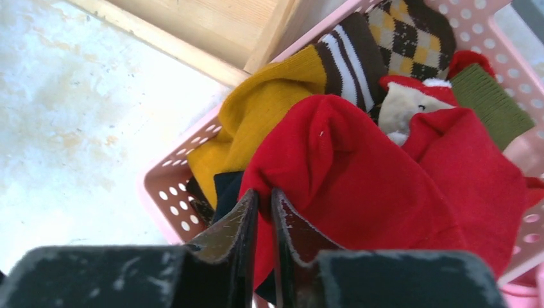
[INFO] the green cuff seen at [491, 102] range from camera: 0.221m
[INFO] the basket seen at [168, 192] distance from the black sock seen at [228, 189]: 0.072m
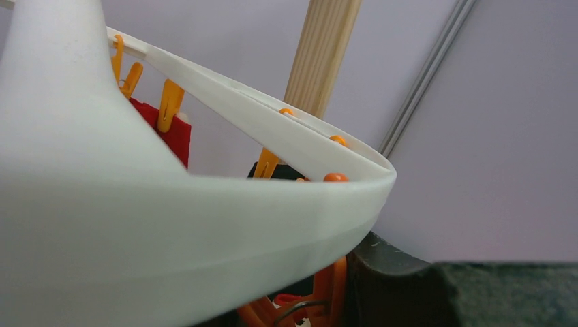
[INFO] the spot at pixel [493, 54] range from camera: 0.644m
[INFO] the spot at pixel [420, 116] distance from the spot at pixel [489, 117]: 0.169m
